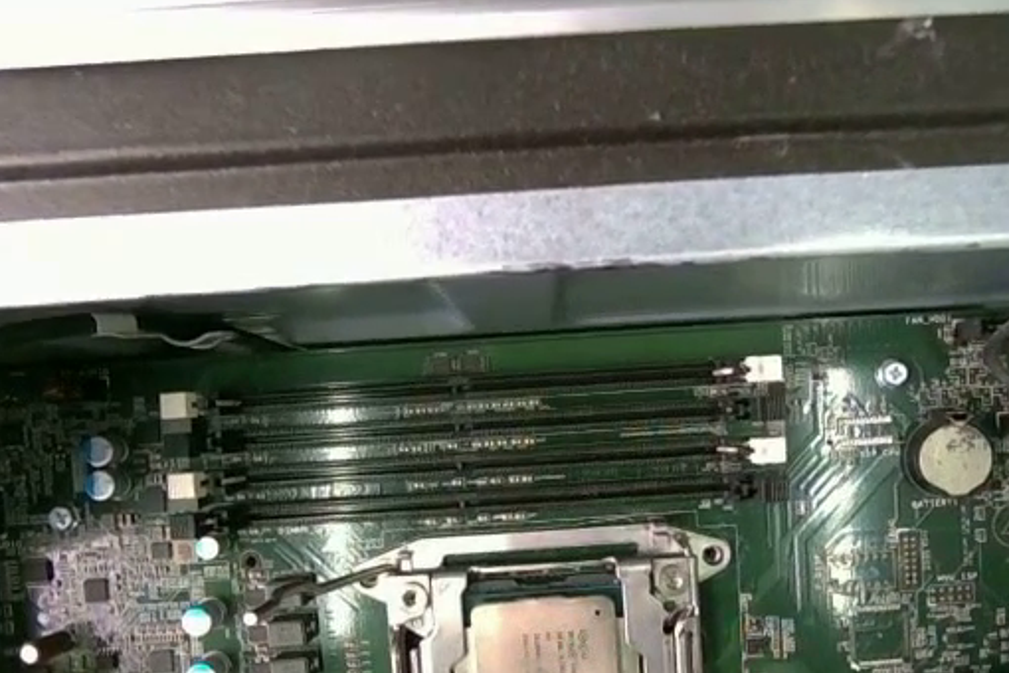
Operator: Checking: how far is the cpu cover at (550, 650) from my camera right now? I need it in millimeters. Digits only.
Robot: 207
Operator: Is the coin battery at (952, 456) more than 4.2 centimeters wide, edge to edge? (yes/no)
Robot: No
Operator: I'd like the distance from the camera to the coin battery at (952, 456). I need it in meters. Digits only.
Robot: 0.209
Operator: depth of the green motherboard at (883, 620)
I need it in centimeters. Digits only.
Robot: 21.6
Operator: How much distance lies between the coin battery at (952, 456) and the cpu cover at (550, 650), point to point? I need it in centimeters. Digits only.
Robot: 11.9
